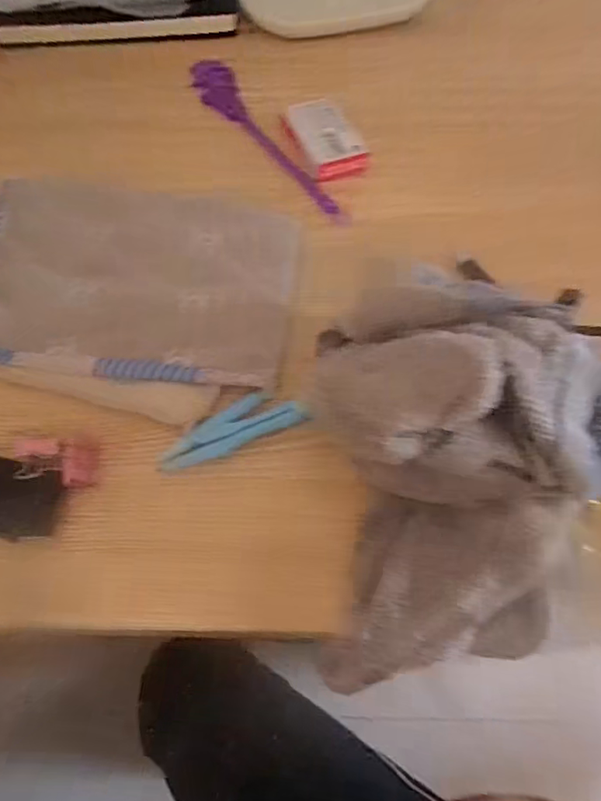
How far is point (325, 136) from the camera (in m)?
0.352
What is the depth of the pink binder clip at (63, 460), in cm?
25.1
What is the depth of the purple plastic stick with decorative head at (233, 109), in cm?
36.8
